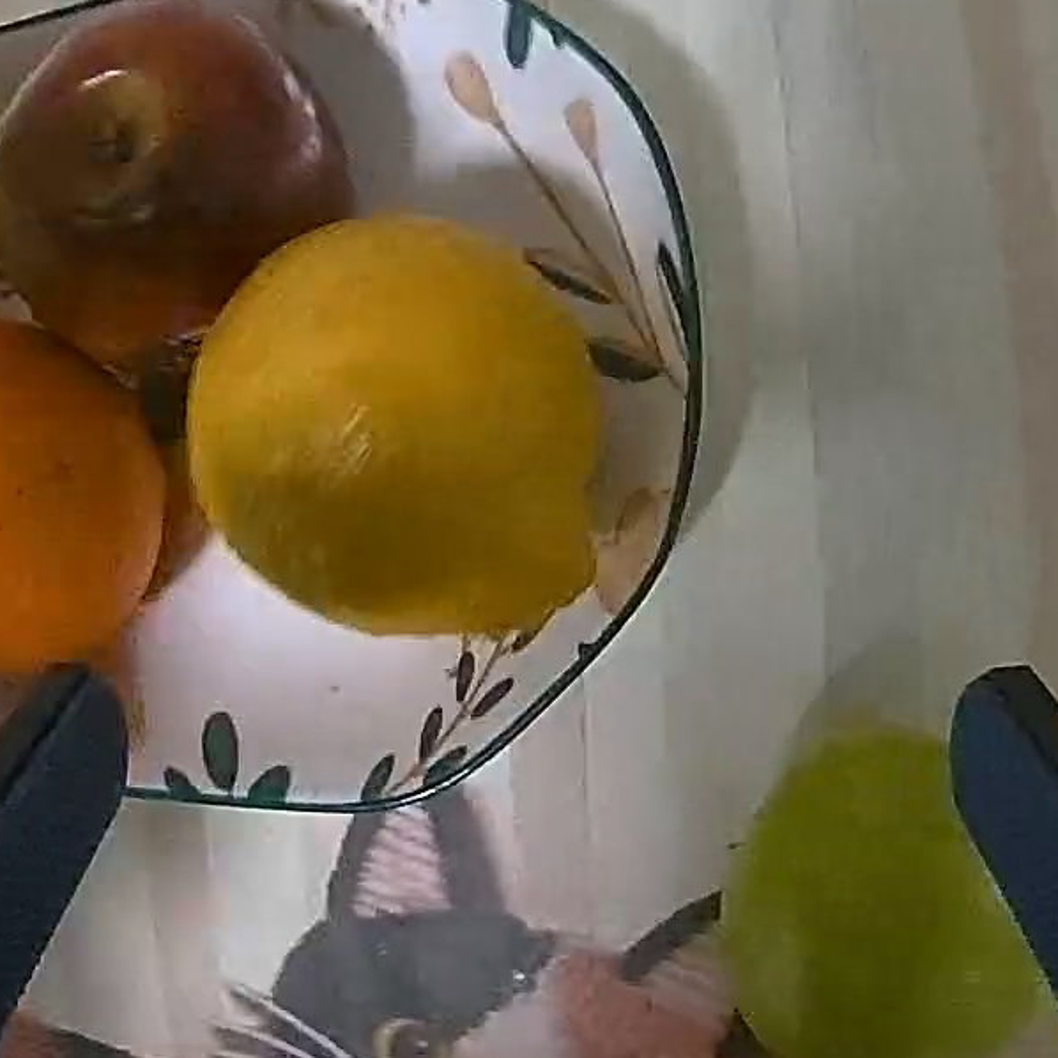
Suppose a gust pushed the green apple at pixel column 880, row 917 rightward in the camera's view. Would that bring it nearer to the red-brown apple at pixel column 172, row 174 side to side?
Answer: no
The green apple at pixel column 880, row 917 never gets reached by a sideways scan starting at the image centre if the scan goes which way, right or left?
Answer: left
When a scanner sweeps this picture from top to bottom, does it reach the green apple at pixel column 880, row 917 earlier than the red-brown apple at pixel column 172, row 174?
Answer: no
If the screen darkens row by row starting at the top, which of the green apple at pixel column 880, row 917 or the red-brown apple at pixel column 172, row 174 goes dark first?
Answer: the red-brown apple
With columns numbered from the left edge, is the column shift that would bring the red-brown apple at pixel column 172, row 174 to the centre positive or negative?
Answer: positive
